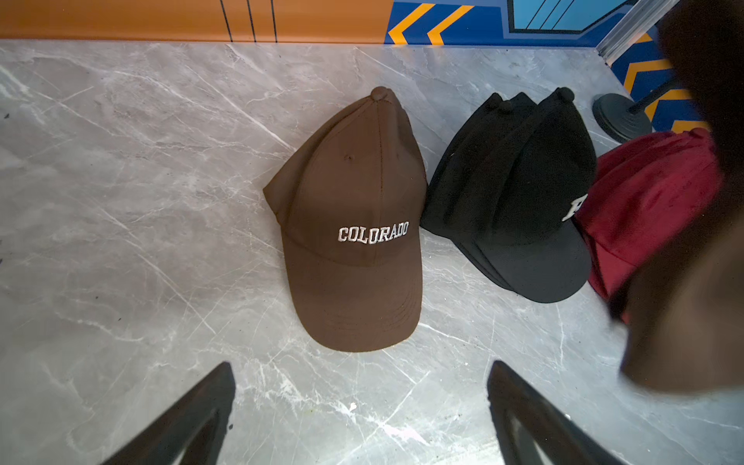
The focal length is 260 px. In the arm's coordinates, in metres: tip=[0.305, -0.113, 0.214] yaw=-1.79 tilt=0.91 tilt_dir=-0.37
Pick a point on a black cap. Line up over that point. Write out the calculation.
Black cap: pixel (512, 178)
Where the gripper would land: (329, 362)
Error right in the picture ≈ 0.180 m
Error up in the picture ≈ 0.167 m
Picture right, in the arm's axes = (cos(yaw), sin(yaw)) = (cos(-1.79), sin(-1.79)) = (-0.217, -0.976)
Picture up, in the arm's axes = (-sin(yaw), cos(yaw)) = (0.976, -0.217)
Move = error right × picture right + error up × picture up = 0.180 × (-0.217, -0.976) + 0.167 × (0.976, -0.217) = (0.124, -0.212) m
Target = tip + move = (0.305, -0.113) + (0.124, -0.212) = (0.429, -0.325) m
Length of the move = √(0.124² + (-0.212)²) = 0.246 m
Already lined up (within 0.02 m)? 0.246 ≥ 0.02, so no
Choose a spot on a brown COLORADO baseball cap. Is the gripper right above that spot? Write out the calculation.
Brown COLORADO baseball cap: pixel (345, 194)
Where the gripper would land: (329, 362)
Error right in the picture ≈ 0.001 m
Error up in the picture ≈ 0.131 m
Picture right, in the arm's axes = (cos(yaw), sin(yaw)) = (cos(-1.79), sin(-1.79)) = (-0.217, -0.976)
Picture up, in the arm's axes = (-sin(yaw), cos(yaw)) = (0.976, -0.217)
Move = error right × picture right + error up × picture up = 0.001 × (-0.217, -0.976) + 0.131 × (0.976, -0.217) = (0.128, -0.029) m
Target = tip + move = (0.305, -0.113) + (0.128, -0.029) = (0.433, -0.142) m
Length of the move = √(0.128² + (-0.029)²) = 0.131 m
Lined up (within 0.02 m)? 0.131 ≥ 0.02, so no
